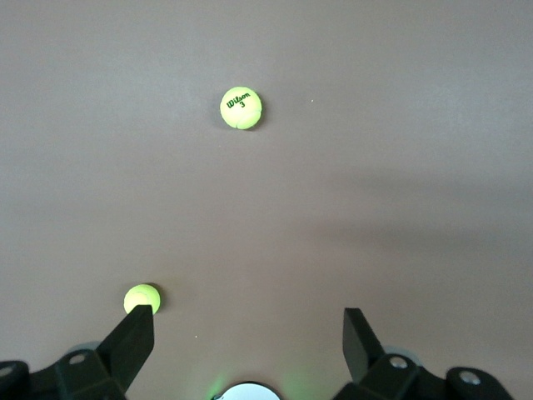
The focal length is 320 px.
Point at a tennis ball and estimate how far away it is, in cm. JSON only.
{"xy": [241, 107], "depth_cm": 51.5}
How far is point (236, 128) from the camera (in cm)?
58.3
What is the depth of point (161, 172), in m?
0.608
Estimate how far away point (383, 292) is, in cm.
63.8
